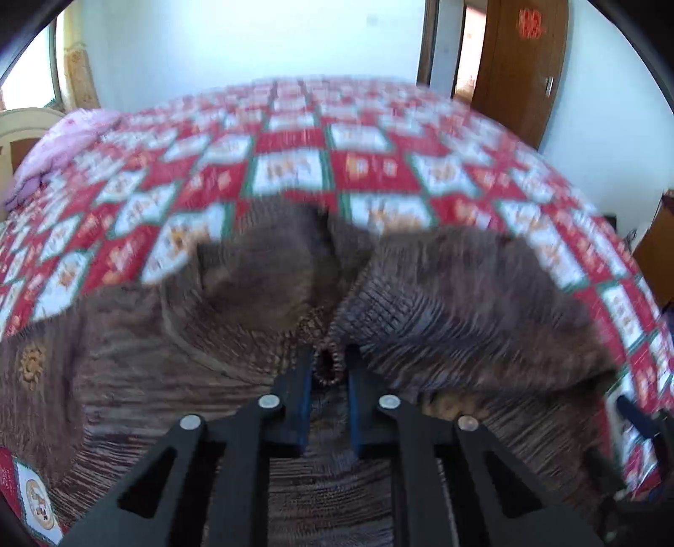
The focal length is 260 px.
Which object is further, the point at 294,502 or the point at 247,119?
the point at 247,119

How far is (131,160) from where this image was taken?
352mm

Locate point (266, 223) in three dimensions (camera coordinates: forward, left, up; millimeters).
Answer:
(167, 43, 42)

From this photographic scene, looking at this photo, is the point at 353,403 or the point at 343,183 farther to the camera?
the point at 343,183

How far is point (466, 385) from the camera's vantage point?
118 millimetres

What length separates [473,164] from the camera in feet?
1.059

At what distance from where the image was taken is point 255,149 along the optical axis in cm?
31.0

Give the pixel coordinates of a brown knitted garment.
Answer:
(442, 290)

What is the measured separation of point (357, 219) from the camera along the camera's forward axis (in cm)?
22.2

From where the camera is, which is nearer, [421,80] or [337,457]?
[337,457]

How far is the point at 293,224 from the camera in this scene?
0.546 ft

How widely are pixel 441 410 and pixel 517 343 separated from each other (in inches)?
2.46

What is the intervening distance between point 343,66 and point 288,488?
2202mm

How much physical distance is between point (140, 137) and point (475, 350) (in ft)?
2.581

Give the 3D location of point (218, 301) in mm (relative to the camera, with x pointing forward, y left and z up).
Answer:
(144, 66, -10)

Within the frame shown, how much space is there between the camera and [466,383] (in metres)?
0.118

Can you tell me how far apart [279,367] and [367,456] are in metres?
0.074

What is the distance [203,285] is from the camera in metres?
0.151
